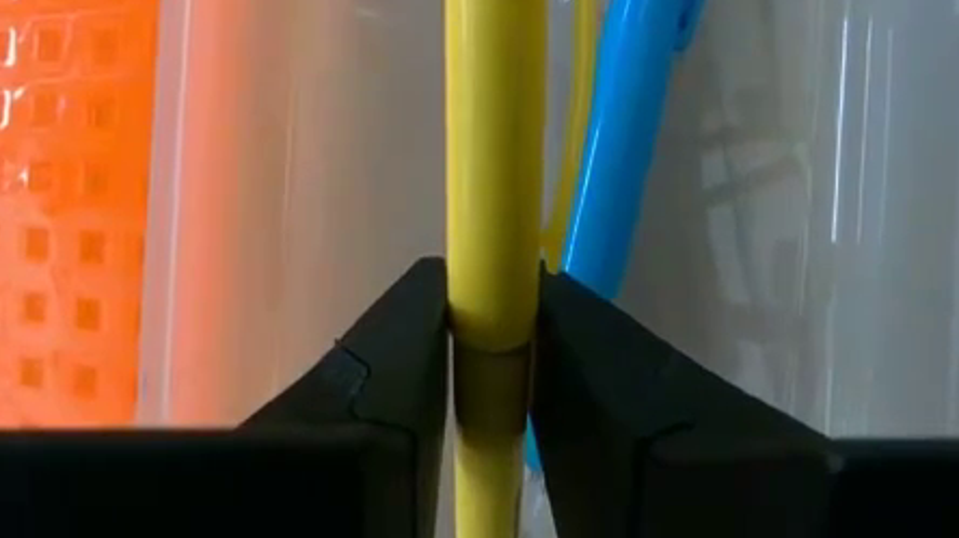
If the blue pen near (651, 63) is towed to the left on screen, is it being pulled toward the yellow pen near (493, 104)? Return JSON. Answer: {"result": "yes"}
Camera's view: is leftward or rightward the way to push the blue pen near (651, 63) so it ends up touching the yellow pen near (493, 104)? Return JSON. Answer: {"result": "leftward"}
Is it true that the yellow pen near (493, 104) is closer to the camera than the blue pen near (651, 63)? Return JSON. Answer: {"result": "yes"}
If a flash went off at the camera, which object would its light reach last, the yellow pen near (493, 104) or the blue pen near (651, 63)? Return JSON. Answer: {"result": "the blue pen"}
